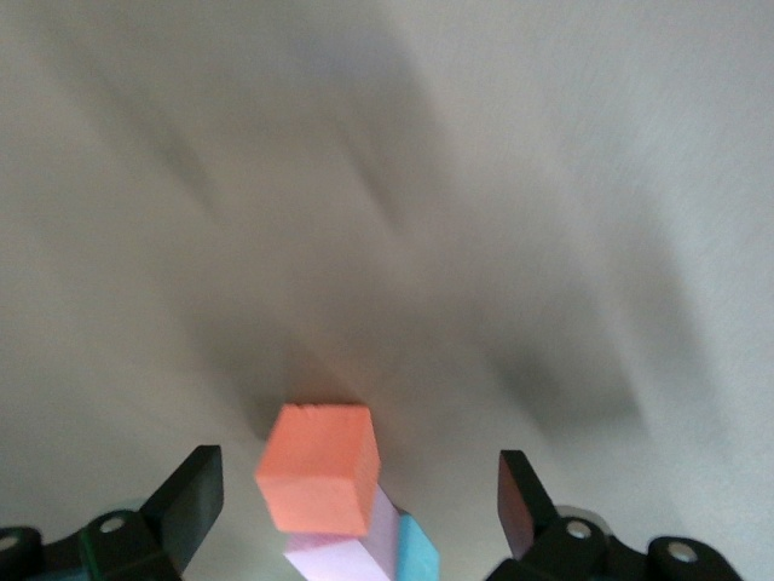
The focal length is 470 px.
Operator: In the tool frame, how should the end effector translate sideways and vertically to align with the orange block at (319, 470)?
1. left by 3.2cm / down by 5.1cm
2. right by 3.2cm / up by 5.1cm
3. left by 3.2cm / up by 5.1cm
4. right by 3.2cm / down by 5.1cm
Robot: 1
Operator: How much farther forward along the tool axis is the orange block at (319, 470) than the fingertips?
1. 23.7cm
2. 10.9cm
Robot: 2
